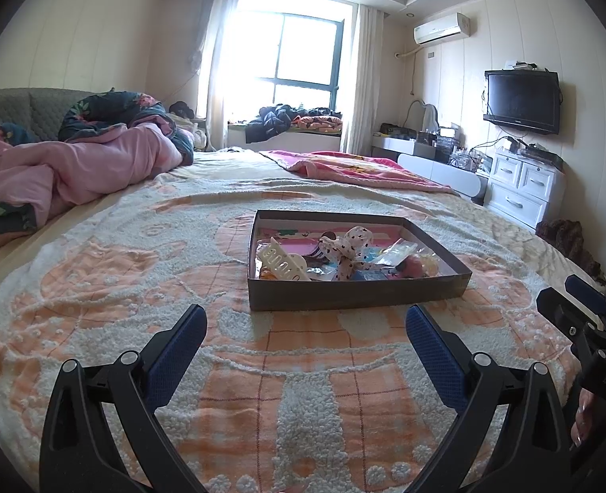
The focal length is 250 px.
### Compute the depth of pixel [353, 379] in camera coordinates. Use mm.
It's 172 mm away.

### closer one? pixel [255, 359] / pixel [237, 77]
Pixel [255, 359] is nearer the lens.

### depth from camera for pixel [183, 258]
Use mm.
333 mm or so.

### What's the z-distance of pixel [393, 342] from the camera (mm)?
Somewhere near 215 mm.

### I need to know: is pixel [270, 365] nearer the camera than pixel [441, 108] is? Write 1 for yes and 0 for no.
1

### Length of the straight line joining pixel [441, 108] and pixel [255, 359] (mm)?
I get 2935 mm.

